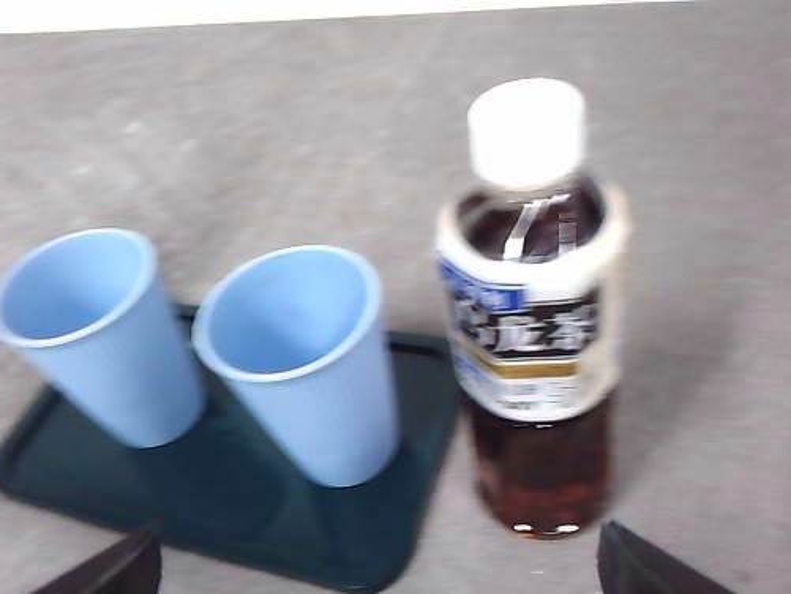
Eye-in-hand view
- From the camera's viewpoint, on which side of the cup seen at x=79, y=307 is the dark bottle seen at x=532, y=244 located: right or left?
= right
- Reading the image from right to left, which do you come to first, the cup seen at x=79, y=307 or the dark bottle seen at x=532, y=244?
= the dark bottle
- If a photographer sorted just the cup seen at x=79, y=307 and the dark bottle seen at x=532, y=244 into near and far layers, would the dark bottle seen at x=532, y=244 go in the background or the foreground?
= the foreground
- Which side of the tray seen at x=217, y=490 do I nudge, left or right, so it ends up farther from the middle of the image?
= right
